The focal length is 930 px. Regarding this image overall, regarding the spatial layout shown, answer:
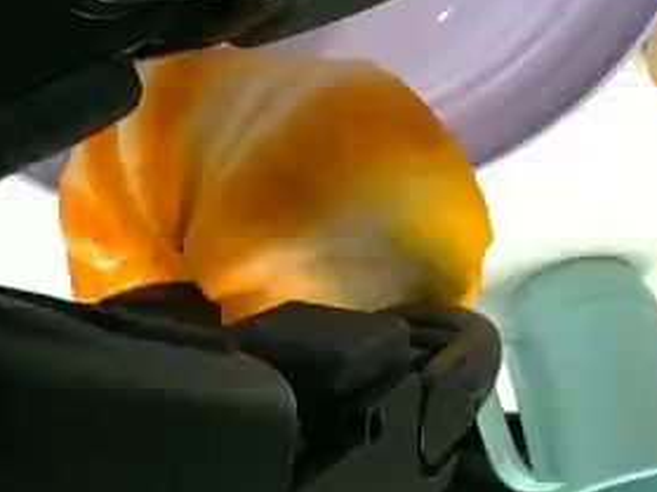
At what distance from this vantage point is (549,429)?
14.59 inches

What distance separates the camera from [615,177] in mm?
349

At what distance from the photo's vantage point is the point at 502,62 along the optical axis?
0.261 metres

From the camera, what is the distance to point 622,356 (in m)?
0.372

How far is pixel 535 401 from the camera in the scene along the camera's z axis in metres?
0.382

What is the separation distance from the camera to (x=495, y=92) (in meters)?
0.268

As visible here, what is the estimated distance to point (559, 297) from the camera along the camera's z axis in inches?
15.39
